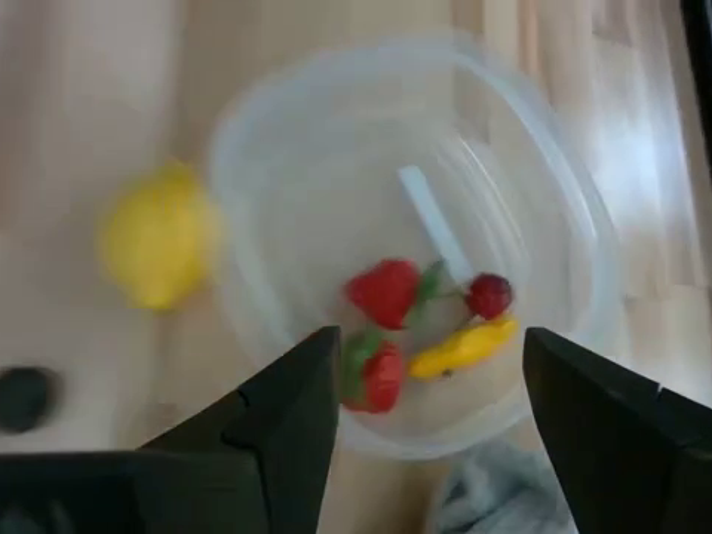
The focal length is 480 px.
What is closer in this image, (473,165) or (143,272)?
(143,272)

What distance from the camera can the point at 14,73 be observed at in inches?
8.35

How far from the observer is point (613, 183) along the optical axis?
29.5 centimetres

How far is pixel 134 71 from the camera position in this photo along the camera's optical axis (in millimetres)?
226

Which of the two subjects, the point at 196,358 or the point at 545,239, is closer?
the point at 196,358

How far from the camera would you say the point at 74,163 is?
0.211m

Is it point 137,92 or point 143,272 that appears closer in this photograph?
point 143,272

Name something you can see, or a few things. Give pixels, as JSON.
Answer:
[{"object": "clear plastic rounded-square container", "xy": [551, 193]}]

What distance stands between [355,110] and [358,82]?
1.7cm

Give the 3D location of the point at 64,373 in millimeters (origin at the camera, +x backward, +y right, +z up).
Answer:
(-193, -110, -40)

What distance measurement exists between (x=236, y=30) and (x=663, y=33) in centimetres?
31.5

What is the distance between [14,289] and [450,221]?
0.190 m

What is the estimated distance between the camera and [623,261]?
0.929 feet

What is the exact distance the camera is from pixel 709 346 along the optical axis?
28.8 centimetres

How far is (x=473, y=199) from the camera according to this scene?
257mm

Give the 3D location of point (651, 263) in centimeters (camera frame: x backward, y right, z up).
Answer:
(-28.9, 18.8, 0.2)

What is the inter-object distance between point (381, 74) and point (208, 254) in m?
0.128

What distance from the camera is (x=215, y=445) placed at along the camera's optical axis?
2.37 inches
